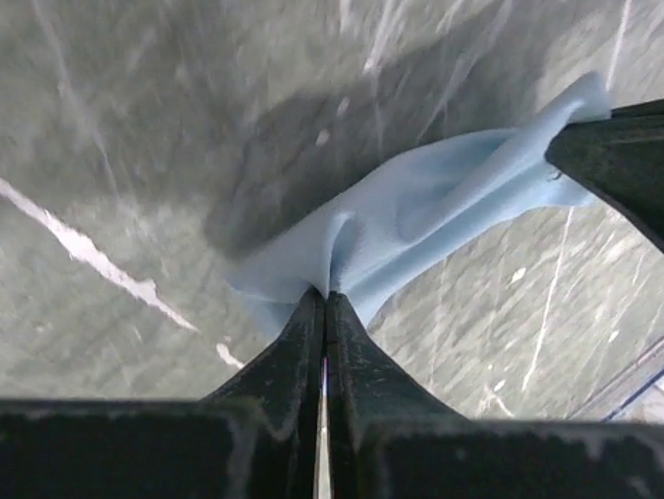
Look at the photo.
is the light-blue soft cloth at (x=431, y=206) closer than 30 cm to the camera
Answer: yes
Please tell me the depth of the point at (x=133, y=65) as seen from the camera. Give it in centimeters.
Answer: 12 cm
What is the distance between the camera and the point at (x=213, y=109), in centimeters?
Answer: 14 cm
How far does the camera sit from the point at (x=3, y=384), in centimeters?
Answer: 16 cm
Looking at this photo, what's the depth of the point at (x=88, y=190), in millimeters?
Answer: 135 mm
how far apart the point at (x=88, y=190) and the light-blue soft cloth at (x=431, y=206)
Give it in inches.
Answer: 4 in
